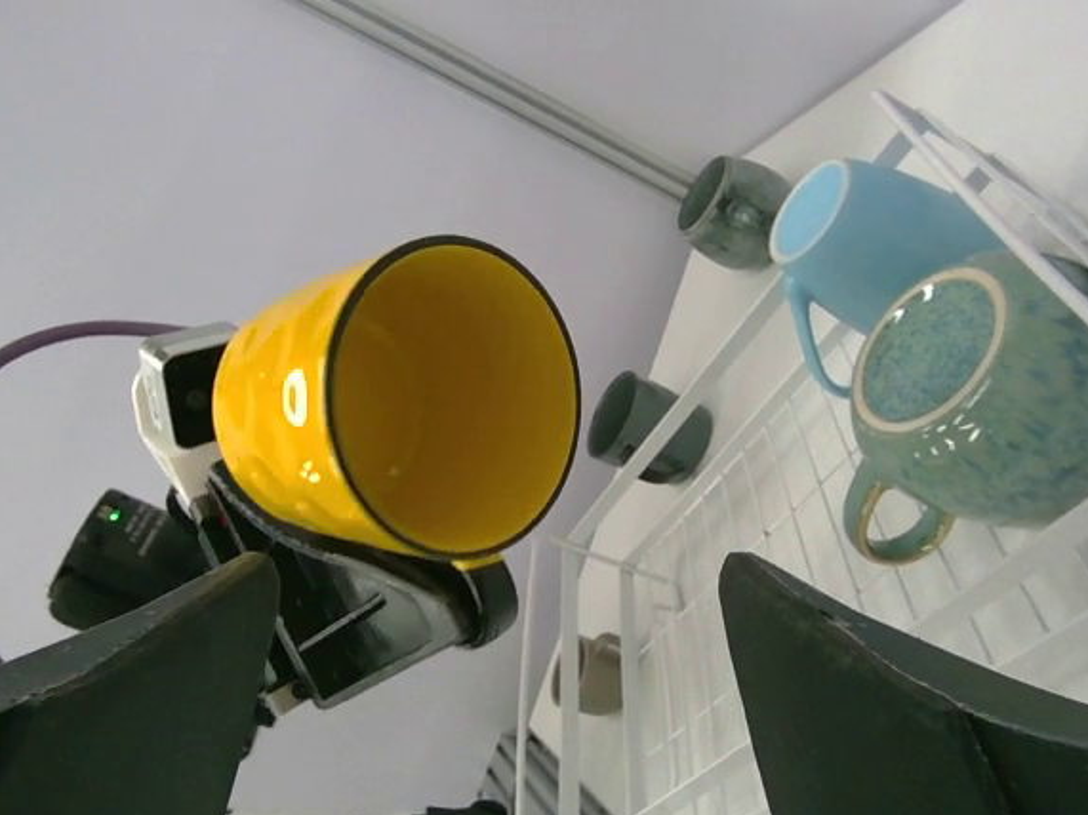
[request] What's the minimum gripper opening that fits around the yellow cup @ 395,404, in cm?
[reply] roughly 11.1cm
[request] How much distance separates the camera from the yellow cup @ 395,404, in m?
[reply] roughly 0.259m
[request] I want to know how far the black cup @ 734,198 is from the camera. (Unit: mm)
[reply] roughly 665mm
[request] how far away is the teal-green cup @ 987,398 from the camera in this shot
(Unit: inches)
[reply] roughly 10.3in
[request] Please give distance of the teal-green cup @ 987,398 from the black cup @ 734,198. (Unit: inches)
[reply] roughly 18.0in
